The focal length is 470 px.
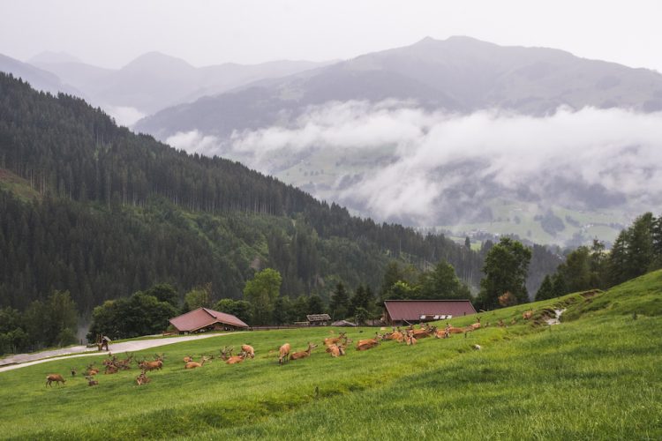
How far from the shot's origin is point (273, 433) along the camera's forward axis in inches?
543

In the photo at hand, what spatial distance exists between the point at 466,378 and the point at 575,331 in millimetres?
11725

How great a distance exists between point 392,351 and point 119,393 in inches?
710

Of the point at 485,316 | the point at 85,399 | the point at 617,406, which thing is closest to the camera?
the point at 617,406

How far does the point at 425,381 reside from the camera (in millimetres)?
18688

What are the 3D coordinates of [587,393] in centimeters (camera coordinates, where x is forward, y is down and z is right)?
(1323, 485, 717)

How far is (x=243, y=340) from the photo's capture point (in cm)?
6731

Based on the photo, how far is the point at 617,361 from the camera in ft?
57.6

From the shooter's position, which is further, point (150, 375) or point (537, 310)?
point (537, 310)

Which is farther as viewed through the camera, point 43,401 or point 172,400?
point 43,401

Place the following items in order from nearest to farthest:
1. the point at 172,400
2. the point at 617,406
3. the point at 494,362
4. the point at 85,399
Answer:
the point at 617,406
the point at 494,362
the point at 172,400
the point at 85,399

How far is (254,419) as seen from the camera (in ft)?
59.3

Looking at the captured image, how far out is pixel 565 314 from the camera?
4481 cm

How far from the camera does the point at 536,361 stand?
1972 cm

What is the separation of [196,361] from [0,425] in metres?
21.2

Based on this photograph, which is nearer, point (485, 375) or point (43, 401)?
point (485, 375)

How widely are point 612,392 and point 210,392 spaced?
18.7 metres

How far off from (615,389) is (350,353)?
73.7ft

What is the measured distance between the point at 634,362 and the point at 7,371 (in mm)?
62450

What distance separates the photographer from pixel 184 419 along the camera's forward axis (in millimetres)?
18078

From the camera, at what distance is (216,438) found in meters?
14.4

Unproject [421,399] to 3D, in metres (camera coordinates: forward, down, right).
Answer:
(15.73, 5.94, 3.01)

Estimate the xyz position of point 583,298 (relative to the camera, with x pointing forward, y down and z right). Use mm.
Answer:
(57094, 9417, 30485)
